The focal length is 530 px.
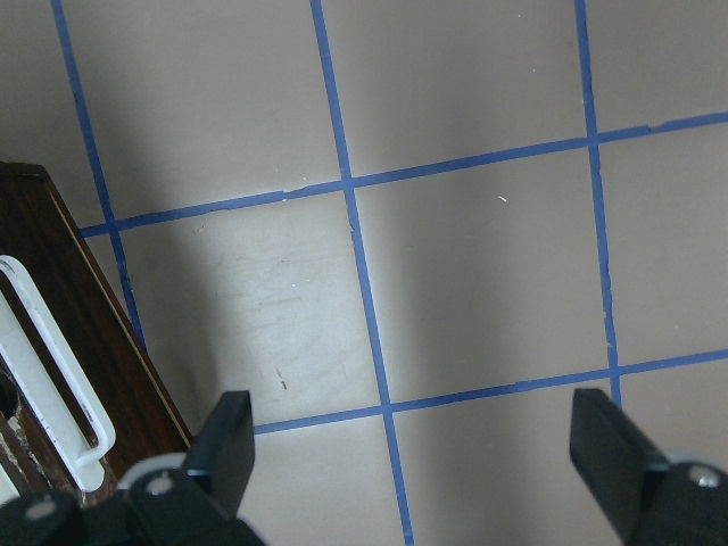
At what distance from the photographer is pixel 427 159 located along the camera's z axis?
0.51 meters

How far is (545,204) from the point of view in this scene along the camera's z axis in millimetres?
519

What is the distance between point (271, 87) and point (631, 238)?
0.38 m

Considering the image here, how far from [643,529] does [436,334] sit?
0.46m

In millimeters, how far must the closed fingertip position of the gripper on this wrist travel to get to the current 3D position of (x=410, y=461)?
441

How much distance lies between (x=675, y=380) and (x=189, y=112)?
1.824 ft

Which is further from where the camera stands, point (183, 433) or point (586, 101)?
point (183, 433)

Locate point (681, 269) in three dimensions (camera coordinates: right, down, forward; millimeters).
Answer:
(307, -2, 529)

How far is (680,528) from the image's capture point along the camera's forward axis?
0.266 ft

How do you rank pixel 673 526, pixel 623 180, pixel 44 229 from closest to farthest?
pixel 673 526
pixel 44 229
pixel 623 180

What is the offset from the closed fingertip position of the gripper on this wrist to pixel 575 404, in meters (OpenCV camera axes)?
(0.043, -0.003, -0.016)

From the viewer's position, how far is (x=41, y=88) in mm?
502

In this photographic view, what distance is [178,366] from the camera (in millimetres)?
550

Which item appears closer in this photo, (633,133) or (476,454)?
(633,133)

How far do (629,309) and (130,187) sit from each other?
51.0 centimetres

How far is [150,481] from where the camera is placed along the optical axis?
0.10 metres

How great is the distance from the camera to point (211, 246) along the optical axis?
52.8 centimetres

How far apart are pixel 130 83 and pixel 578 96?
0.42m

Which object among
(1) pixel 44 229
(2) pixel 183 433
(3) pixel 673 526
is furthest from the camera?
(2) pixel 183 433

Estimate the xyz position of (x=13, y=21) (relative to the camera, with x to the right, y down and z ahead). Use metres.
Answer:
(-0.335, -0.233, 0.492)

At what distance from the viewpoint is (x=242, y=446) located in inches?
5.22

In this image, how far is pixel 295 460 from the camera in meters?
0.57

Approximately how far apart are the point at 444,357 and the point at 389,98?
0.26 m

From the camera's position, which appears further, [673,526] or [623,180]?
[623,180]

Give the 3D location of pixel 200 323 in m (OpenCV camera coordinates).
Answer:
(-0.176, 0.053, 0.542)

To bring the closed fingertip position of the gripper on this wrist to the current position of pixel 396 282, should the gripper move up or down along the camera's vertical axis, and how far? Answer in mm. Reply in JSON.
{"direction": "up", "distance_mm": 27}

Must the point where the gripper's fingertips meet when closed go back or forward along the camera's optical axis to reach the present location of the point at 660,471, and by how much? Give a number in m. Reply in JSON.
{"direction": "back", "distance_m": 0.052}
